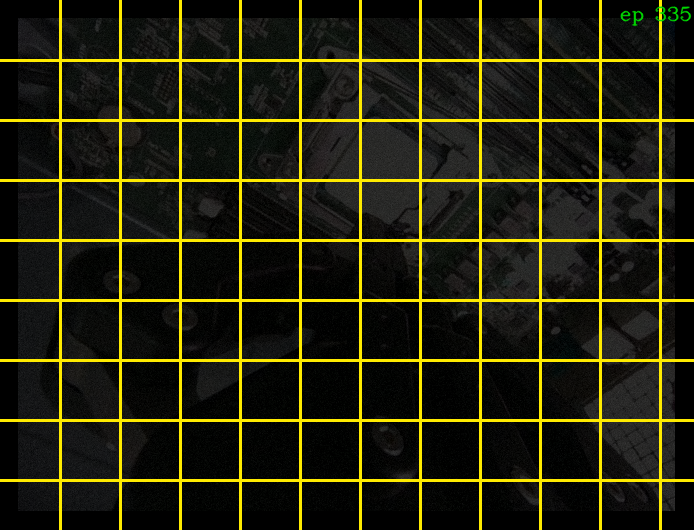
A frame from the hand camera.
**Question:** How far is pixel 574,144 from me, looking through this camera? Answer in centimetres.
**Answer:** around 18.4 cm

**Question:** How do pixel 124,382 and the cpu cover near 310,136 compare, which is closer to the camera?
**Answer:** pixel 124,382

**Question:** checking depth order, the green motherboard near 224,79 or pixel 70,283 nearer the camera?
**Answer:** pixel 70,283

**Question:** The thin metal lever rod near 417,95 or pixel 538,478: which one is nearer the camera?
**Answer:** pixel 538,478

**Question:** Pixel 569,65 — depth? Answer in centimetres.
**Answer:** around 16.9 cm

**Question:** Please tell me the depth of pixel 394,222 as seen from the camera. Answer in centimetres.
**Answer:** around 20.3 cm

